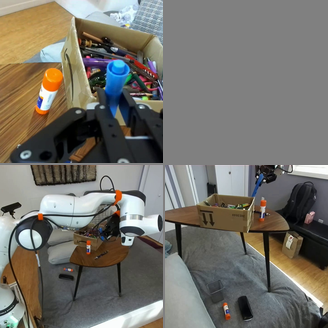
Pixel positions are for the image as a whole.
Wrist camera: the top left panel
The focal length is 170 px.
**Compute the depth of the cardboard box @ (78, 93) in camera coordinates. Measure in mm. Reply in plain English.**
The distance between the lens and the cardboard box @ (78, 93) is 280 mm.

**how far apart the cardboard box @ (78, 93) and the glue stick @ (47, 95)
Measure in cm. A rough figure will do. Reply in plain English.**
Between the cardboard box @ (78, 93) and the glue stick @ (47, 95), the distance is 5 cm.

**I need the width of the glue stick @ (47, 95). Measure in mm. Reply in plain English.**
A grasp on the glue stick @ (47, 95) requires a jaw opening of about 25 mm.

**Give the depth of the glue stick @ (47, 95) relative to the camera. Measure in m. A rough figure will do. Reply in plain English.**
Relative to the camera, the glue stick @ (47, 95) sits at a depth of 0.26 m.

